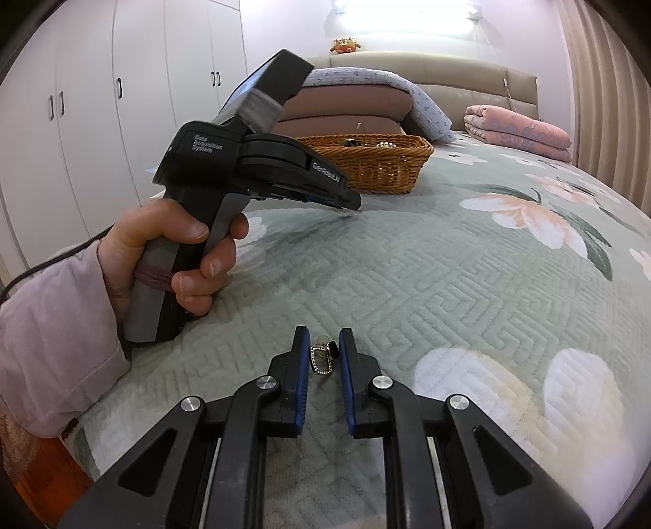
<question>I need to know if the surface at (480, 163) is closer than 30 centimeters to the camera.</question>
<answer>No</answer>
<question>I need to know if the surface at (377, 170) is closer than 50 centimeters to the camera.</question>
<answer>Yes</answer>
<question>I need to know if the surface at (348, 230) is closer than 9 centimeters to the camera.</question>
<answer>No</answer>
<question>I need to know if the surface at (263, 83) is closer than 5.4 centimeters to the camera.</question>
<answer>No</answer>
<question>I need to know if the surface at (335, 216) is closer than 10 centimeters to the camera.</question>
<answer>No</answer>
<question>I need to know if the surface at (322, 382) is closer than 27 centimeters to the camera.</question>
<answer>Yes</answer>
